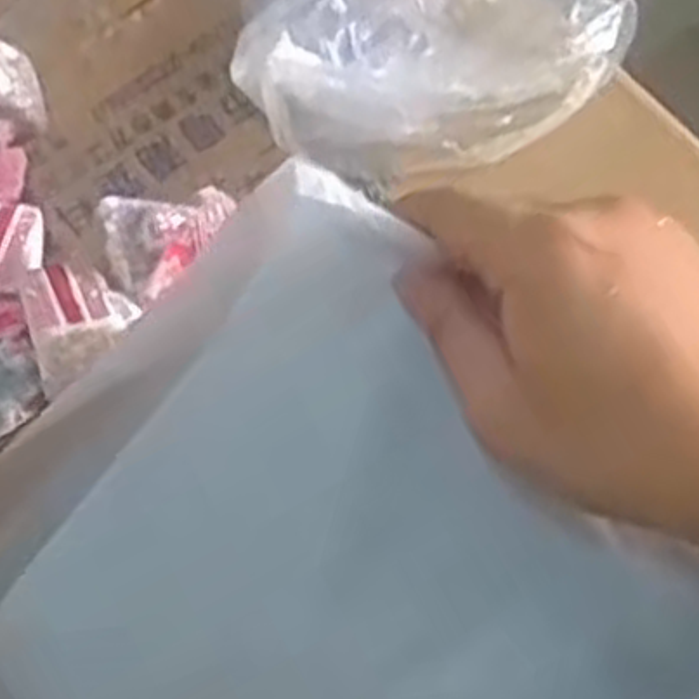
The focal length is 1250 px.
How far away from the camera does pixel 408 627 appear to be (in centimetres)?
40.5

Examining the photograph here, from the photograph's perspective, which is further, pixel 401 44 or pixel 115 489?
pixel 401 44

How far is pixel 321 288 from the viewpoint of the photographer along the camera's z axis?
42.0cm

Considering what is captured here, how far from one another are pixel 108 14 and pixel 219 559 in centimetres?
67.9

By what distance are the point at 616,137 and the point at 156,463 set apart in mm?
607

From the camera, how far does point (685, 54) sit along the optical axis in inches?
71.21

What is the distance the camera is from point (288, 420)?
419mm

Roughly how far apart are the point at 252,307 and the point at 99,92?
0.59 m

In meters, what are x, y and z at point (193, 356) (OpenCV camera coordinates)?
(-0.053, 0.003, 0.423)

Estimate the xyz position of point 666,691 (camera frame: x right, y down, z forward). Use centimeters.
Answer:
(9.8, 10.6, 38.4)

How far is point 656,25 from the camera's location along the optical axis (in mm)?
1824

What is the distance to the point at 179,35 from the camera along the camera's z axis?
98.8 centimetres

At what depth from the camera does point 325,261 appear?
0.42 meters

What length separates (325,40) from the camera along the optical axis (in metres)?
0.91

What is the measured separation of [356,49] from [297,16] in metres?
0.05

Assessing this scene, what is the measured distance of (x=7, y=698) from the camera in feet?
1.39

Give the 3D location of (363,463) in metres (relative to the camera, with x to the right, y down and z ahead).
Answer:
(0.004, 0.038, 0.415)

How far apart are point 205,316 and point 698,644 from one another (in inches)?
7.55

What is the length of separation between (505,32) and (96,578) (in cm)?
63.1

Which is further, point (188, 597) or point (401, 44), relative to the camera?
point (401, 44)
